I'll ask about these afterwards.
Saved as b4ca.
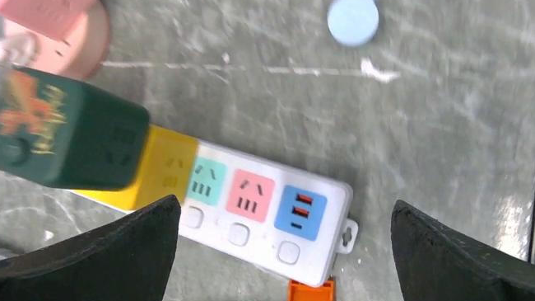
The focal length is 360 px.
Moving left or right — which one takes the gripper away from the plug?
right
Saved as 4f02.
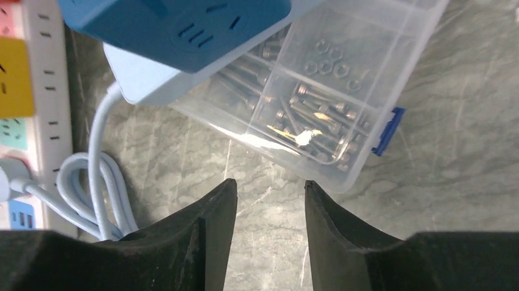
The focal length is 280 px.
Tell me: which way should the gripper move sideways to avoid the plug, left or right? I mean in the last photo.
right
